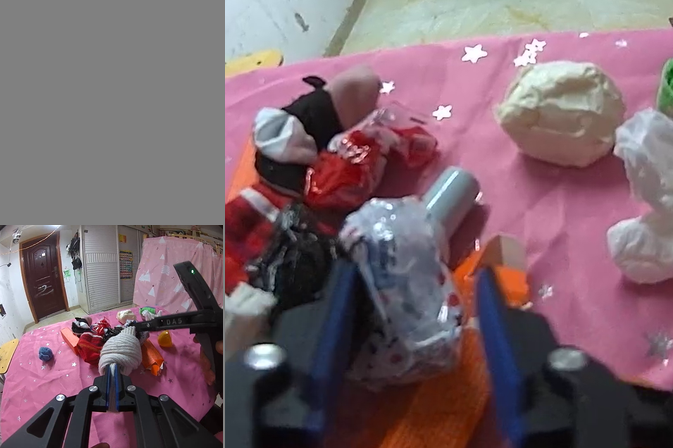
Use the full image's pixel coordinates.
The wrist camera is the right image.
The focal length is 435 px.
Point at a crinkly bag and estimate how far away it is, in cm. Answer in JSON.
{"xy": [406, 286], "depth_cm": 11.5}
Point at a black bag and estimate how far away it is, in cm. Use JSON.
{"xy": [293, 260], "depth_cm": 13.8}
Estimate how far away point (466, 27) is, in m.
1.798
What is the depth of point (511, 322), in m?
0.093
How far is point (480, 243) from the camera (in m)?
0.179
